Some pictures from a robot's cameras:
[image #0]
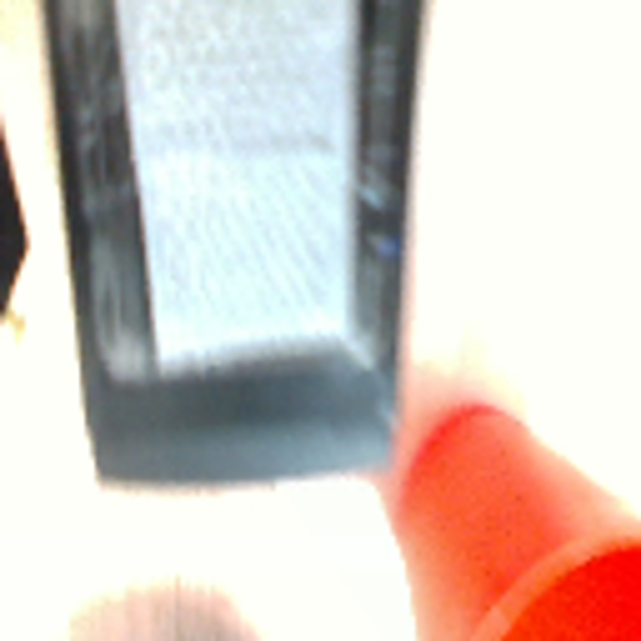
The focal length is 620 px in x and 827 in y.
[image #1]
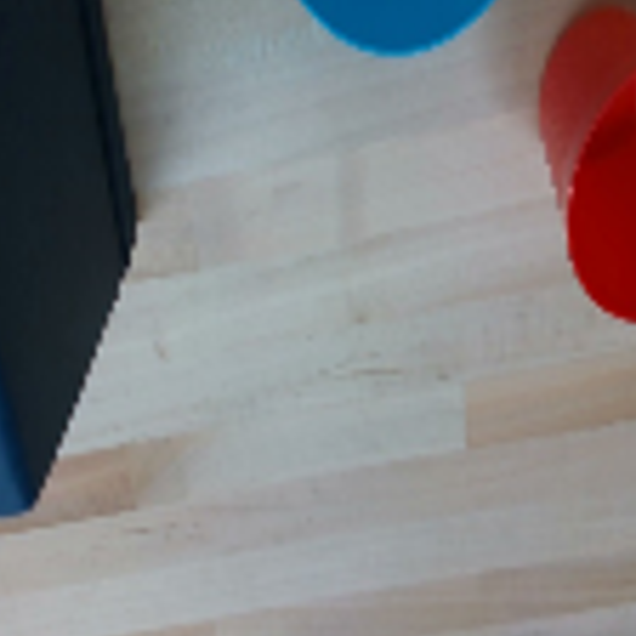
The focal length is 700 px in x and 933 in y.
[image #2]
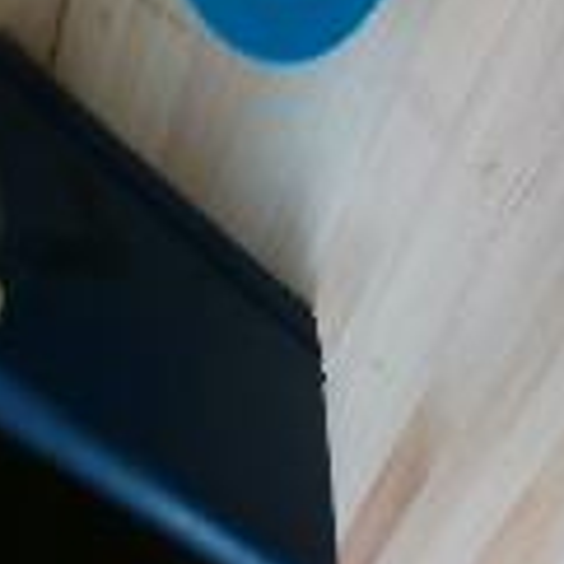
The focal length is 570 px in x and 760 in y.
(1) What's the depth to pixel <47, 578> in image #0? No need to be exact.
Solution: About 9 in from the camera.
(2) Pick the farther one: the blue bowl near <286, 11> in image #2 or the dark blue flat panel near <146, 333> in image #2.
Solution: The blue bowl is more distant.
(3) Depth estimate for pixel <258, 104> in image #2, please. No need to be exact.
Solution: I'd estimate 13 in.
